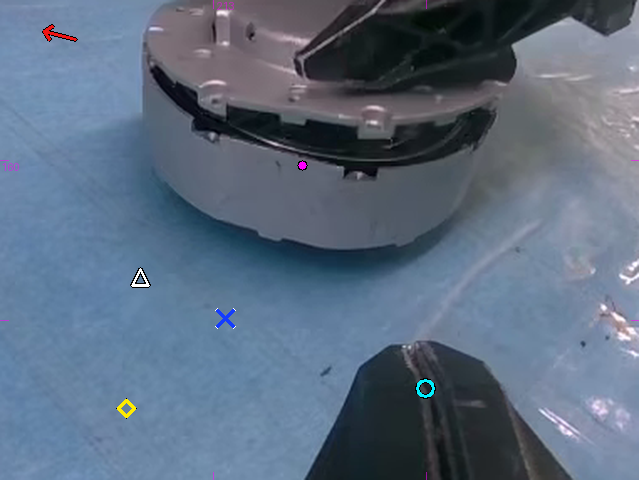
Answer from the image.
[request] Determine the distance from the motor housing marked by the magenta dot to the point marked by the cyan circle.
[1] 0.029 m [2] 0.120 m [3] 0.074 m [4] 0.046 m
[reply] 3
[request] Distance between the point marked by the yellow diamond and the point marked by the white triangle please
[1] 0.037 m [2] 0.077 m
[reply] 1
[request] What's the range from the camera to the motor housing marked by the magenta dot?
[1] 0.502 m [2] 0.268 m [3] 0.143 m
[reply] 3
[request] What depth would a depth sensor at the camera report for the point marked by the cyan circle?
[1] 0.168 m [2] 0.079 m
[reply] 2
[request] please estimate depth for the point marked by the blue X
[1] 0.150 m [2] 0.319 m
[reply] 1
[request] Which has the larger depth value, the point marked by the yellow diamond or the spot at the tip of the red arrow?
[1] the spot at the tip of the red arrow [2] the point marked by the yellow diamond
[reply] 1
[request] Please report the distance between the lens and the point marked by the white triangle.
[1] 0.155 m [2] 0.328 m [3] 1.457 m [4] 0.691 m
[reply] 1
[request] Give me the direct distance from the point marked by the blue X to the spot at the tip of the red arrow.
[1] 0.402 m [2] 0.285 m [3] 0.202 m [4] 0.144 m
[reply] 4
